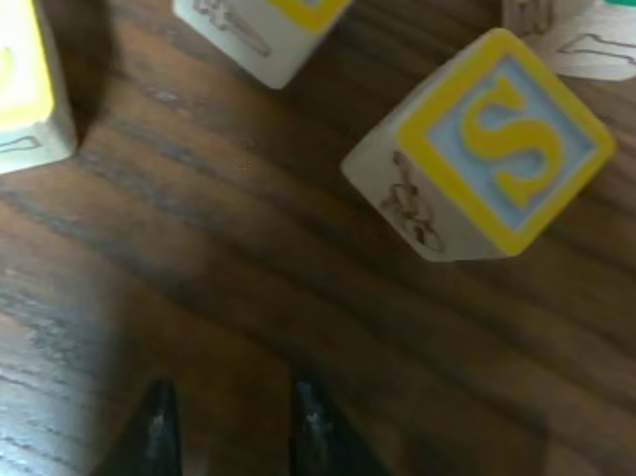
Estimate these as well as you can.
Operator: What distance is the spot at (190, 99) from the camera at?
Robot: 119 mm
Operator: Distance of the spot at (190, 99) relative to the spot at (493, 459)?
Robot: 100 mm
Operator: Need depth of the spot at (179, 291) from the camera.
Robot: 116 mm
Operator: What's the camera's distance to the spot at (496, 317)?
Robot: 134 mm
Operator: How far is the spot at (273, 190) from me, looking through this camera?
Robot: 123 mm
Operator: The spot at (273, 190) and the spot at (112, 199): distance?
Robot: 34 mm
